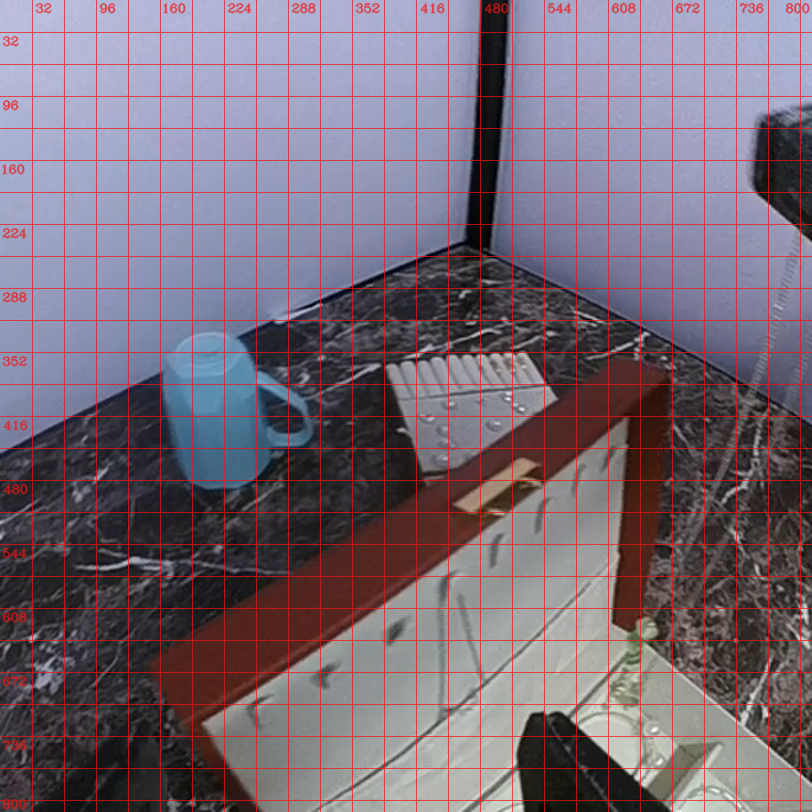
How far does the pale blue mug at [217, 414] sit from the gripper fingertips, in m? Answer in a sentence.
I estimate 0.370 metres.
